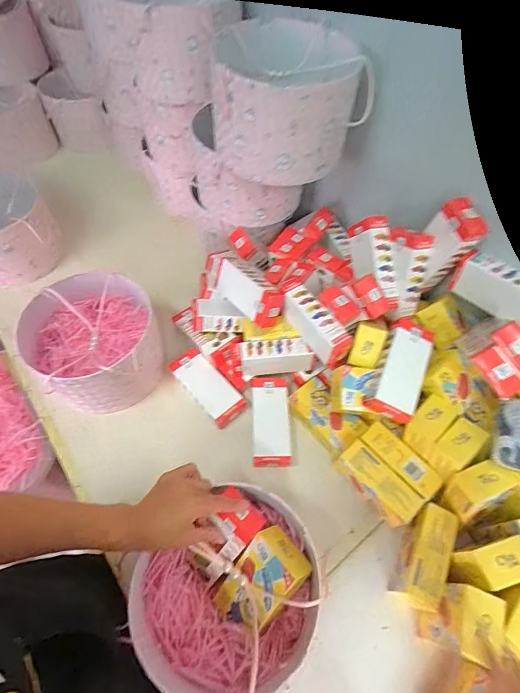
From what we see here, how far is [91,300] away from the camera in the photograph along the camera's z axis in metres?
0.73

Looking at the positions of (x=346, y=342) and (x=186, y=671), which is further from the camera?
(x=346, y=342)

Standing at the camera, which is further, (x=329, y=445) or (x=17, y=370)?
(x=17, y=370)

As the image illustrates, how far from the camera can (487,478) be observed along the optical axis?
0.52 m

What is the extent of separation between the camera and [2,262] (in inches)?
32.16

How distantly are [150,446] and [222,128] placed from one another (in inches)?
21.79

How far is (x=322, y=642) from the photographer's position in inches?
20.61

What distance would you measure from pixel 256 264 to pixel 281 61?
35.1cm

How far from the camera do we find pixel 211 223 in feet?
2.70

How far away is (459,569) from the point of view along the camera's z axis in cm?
50.3

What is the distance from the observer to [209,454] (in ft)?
2.21

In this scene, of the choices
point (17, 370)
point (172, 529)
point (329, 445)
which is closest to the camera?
point (172, 529)

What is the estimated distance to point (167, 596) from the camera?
46.5 cm

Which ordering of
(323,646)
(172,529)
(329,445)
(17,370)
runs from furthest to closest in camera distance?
1. (17,370)
2. (329,445)
3. (323,646)
4. (172,529)

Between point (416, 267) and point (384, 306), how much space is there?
0.289 feet

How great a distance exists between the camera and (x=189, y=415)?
0.69 meters

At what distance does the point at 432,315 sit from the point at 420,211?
11.85 inches

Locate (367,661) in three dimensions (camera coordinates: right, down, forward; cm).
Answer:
(15.0, 43.8, 51.1)

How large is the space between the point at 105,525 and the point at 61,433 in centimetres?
34.2

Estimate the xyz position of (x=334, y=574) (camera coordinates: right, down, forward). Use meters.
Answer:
(0.115, 0.350, 0.564)

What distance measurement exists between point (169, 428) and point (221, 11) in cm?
73.1

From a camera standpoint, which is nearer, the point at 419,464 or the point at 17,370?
the point at 419,464

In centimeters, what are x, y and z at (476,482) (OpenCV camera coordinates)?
(30.4, 19.0, 51.6)
